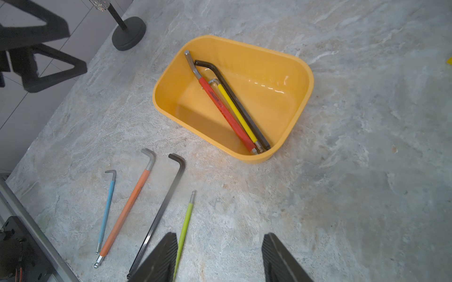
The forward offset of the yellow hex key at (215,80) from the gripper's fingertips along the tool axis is 29.9 centimeters.
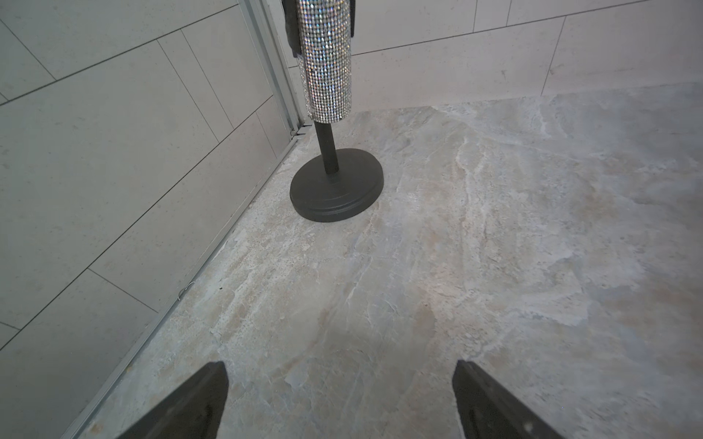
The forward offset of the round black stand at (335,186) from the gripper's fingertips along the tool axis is 19.6 centimeters.
